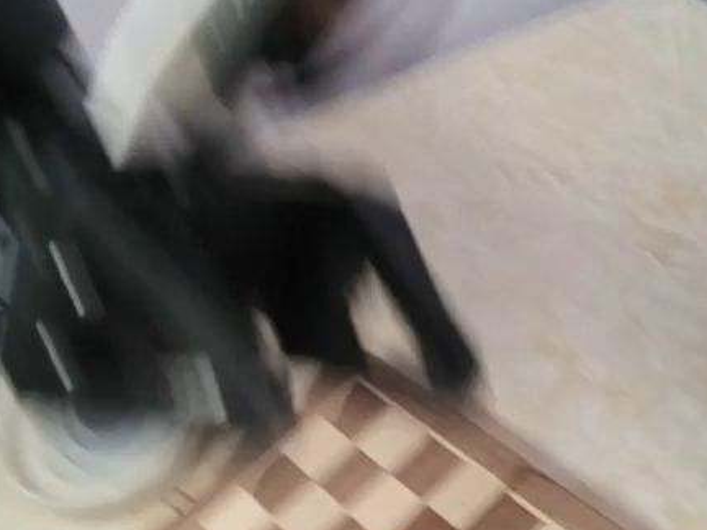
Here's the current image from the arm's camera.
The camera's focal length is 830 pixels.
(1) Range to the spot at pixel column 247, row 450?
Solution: Its depth is about 48.4 cm.
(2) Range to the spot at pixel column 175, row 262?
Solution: Its depth is about 17.2 cm.
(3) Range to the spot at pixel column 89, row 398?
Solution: Its depth is about 18.6 cm.
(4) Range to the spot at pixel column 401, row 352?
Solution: Its depth is about 53.2 cm.
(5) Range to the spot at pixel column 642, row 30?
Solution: Its depth is about 71.3 cm.
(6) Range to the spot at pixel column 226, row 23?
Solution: Its depth is about 20.7 cm.
